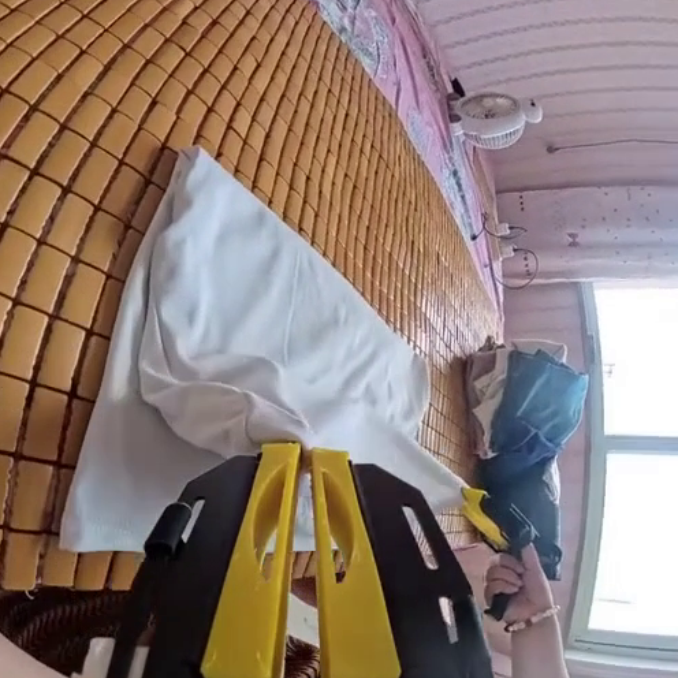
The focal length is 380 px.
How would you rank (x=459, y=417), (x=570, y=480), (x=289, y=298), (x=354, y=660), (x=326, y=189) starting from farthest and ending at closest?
(x=570, y=480), (x=459, y=417), (x=326, y=189), (x=289, y=298), (x=354, y=660)

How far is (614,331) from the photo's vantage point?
177.9cm

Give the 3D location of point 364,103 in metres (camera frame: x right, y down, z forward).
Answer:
(0.045, -0.390, 0.589)

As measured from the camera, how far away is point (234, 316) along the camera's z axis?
0.908 feet

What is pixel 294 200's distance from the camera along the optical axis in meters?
0.39

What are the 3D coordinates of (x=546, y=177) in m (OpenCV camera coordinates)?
(1.101, -0.928, 1.895)

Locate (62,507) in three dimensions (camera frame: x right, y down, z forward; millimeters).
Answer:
(-149, 81, 157)

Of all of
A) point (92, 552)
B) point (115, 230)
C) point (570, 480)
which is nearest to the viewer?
point (92, 552)

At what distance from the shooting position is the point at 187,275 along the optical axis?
0.24 metres

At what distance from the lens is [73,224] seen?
0.19m

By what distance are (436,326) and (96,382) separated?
638 millimetres

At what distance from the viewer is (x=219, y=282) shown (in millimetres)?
268

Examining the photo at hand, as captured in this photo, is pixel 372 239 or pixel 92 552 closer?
pixel 92 552

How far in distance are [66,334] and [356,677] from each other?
0.21 metres

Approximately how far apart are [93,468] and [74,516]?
0.092ft

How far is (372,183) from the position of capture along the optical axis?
22.33 inches

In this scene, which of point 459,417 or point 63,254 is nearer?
point 63,254

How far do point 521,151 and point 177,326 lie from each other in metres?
2.14

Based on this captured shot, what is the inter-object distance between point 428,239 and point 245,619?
75.8 cm

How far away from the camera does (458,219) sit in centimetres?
100.6

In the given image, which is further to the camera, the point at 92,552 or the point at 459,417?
the point at 459,417

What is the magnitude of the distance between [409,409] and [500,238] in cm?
110.7

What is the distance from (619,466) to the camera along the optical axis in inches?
60.34
